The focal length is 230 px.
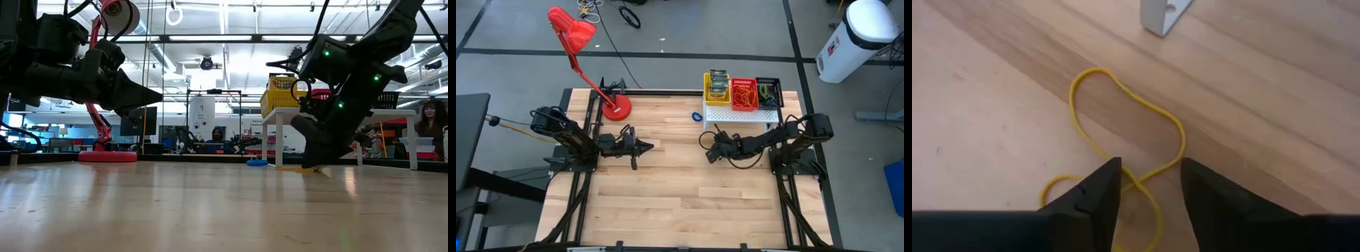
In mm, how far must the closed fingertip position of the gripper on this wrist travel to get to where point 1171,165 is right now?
8

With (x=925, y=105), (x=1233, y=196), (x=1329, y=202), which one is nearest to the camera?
(x=1233, y=196)

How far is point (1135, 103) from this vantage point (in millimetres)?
120

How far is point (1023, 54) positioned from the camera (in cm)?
13.1

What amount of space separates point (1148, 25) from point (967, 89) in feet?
0.36

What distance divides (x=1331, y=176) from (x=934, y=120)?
0.20m

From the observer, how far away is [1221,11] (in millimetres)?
134

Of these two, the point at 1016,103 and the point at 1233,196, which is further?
the point at 1016,103

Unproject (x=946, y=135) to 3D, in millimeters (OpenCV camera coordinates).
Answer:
(-100, 4, 119)

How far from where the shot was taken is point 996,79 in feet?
0.42

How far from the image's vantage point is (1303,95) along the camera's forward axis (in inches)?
4.62

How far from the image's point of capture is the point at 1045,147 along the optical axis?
115 mm

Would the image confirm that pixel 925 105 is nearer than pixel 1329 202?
No

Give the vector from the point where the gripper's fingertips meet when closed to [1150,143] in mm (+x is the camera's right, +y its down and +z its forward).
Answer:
(-2, -11, 4)

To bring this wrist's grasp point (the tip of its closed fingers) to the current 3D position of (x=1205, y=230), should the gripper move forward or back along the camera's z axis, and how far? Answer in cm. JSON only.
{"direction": "back", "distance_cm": 2.4}

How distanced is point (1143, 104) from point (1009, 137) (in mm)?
71

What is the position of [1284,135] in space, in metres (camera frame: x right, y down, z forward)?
(0.075, 0.004, 0.112)

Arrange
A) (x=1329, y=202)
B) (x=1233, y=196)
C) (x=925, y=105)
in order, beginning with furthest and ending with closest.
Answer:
1. (x=925, y=105)
2. (x=1329, y=202)
3. (x=1233, y=196)

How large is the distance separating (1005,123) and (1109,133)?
0.06 metres

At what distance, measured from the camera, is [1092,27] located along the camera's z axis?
0.441 ft

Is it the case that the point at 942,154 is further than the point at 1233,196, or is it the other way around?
the point at 942,154

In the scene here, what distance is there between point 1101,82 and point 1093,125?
25 mm

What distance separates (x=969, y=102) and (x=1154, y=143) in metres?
0.10

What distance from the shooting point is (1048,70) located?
12.7cm

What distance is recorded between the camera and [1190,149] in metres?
0.11

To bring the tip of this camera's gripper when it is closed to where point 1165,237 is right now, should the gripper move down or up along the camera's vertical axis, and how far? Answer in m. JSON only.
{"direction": "down", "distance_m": 0.031}

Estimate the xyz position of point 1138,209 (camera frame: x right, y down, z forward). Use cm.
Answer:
(0.2, 3.8, 10.5)
